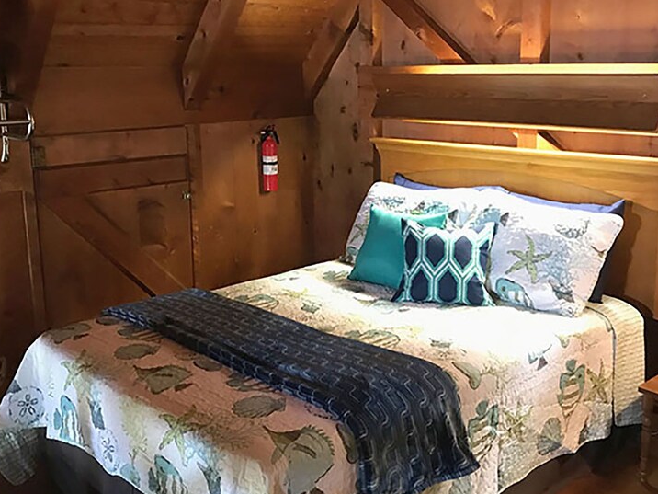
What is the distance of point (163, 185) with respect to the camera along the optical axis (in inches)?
158

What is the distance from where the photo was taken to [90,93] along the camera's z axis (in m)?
3.64

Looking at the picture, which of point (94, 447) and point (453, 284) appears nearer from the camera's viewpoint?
point (94, 447)

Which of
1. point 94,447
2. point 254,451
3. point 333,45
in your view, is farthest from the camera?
point 333,45

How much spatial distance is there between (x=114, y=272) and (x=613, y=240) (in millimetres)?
2298

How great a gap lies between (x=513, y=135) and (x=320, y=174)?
137cm

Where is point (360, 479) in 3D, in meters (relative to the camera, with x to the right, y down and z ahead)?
(0.08, 0.62, 2.13)

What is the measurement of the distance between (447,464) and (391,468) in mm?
233

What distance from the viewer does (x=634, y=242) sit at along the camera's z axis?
3.14m

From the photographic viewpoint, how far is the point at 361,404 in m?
2.21

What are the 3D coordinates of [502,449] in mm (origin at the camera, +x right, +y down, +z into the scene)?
(557, 649, 2587)

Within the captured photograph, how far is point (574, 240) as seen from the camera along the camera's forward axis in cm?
303

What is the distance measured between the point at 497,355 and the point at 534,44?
146 centimetres

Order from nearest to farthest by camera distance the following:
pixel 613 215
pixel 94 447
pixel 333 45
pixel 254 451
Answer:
1. pixel 254 451
2. pixel 94 447
3. pixel 613 215
4. pixel 333 45

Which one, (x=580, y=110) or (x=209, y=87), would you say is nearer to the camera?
(x=580, y=110)

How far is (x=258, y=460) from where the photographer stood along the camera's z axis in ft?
6.44

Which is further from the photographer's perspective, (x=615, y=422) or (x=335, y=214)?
(x=335, y=214)

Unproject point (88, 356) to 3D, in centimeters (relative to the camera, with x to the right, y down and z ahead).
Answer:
(-78, 35, 257)

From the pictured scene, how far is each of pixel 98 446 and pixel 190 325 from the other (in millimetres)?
548

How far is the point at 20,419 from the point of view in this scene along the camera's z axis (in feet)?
8.95

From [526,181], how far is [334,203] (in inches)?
55.4

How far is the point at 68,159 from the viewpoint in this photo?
143 inches

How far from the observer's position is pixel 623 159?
312 centimetres
